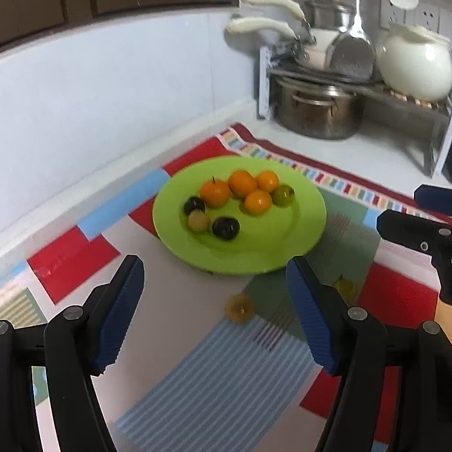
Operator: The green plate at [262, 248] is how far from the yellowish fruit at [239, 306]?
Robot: 9 cm
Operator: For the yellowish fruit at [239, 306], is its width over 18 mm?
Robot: Yes
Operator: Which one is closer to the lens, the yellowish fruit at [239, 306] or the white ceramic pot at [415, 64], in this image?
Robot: The yellowish fruit
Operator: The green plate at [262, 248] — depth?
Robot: 30 cm
